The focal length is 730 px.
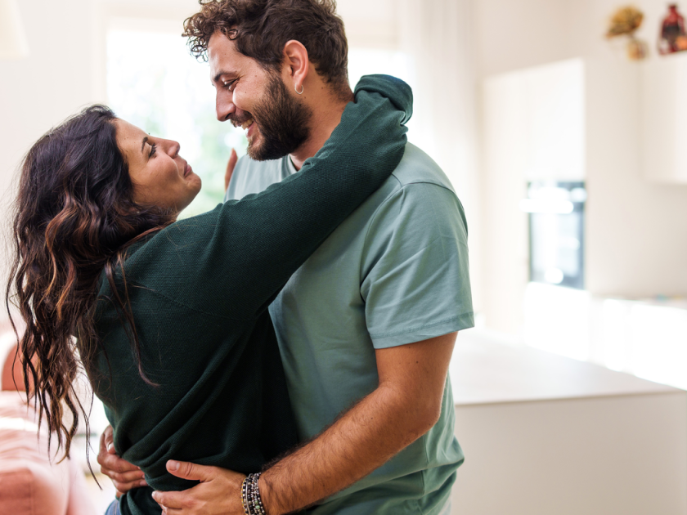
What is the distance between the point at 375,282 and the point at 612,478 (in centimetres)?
115

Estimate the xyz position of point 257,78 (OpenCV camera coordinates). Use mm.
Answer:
(-156, -323, 1307)

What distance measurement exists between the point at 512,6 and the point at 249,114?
483cm

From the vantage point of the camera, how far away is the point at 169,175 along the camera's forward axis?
1279 millimetres

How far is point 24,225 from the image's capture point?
3.91ft

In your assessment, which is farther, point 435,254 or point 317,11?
point 317,11

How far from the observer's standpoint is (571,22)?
5.71 metres

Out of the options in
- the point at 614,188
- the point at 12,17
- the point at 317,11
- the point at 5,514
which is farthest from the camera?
the point at 614,188

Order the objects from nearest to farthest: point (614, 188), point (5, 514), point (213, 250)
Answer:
1. point (213, 250)
2. point (5, 514)
3. point (614, 188)

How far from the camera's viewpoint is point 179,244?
42.3 inches

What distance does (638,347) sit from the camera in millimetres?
4020

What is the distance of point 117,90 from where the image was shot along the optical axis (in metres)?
4.86

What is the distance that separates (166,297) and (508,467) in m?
1.15

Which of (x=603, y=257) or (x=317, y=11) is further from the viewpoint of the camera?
(x=603, y=257)

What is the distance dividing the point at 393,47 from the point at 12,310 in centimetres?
320

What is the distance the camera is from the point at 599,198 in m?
4.34

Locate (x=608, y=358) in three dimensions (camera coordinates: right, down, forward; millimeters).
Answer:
(1527, 582, 4217)

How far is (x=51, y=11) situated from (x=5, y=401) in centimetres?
304

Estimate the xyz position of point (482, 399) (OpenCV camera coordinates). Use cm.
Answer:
(35, 36, 186)

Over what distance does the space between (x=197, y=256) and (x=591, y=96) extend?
376cm

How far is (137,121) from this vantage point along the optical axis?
495 cm

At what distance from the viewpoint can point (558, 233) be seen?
15.1 feet

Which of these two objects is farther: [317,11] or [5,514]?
[5,514]
